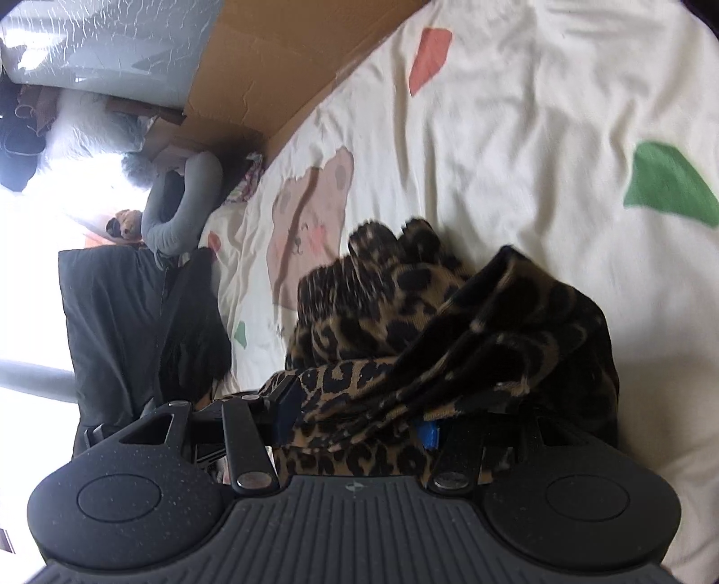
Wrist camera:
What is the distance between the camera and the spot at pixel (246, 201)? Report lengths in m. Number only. 0.644
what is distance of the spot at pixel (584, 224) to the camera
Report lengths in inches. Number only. 5.1
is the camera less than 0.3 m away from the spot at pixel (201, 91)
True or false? false
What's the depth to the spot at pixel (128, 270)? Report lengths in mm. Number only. 744
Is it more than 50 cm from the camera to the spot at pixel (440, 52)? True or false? false
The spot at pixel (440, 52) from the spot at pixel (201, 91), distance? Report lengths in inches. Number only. 20.0
